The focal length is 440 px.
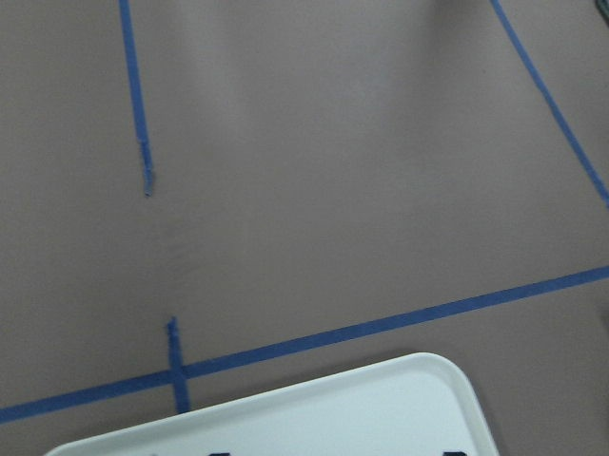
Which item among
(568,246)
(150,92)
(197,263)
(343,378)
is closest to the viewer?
(343,378)

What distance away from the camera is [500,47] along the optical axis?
46.3cm

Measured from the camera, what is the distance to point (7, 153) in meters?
0.37

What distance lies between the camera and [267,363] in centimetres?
32.4

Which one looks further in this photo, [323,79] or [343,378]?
[323,79]

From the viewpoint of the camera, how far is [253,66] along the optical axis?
427 mm

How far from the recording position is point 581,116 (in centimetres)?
43.6

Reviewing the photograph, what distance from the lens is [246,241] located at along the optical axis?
359 mm

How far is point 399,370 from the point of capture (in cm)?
32.6

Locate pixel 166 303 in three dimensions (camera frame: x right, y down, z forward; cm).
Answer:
(-10.5, 5.5, 33.5)

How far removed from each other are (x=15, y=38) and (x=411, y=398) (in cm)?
47.6

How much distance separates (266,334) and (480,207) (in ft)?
0.70

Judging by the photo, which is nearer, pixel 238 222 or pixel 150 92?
pixel 238 222

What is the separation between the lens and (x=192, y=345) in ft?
1.07

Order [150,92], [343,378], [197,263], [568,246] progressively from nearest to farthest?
1. [343,378]
2. [197,263]
3. [568,246]
4. [150,92]

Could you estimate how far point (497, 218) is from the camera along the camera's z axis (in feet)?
1.26

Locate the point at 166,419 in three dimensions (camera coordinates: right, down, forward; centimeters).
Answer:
(-9.3, 12.7, 29.7)

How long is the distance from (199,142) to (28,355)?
0.21 meters

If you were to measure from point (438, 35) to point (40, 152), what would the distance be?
399mm

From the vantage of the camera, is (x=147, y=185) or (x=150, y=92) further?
(x=150, y=92)

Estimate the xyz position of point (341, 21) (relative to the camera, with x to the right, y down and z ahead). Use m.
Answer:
(0.038, -0.217, 0.459)

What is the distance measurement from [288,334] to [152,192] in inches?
6.43

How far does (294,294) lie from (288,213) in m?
0.07
